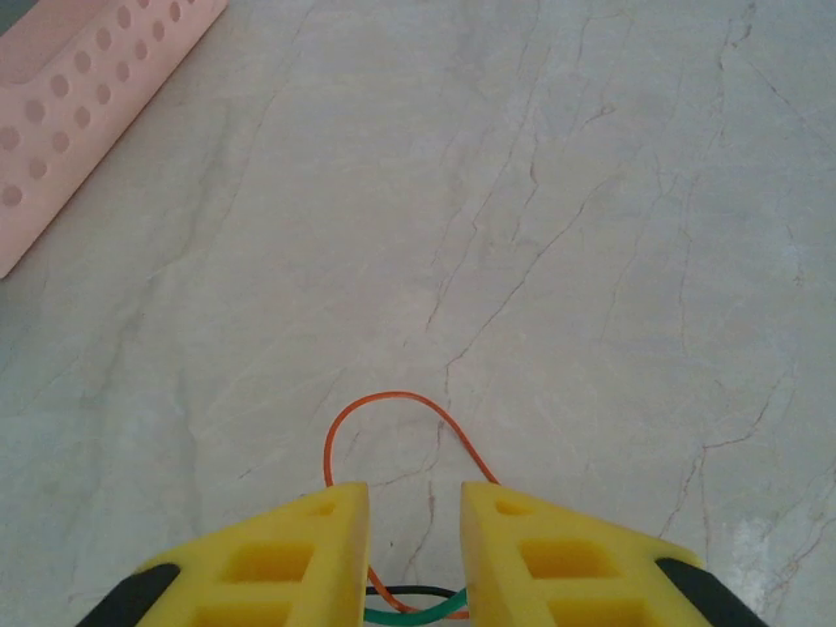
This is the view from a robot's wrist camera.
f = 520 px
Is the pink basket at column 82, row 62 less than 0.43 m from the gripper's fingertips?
yes
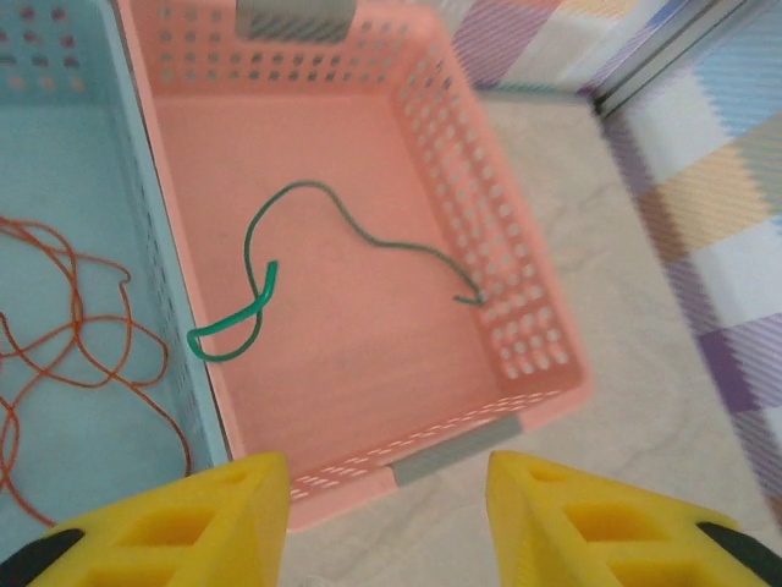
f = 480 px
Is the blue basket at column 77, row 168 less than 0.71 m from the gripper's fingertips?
yes
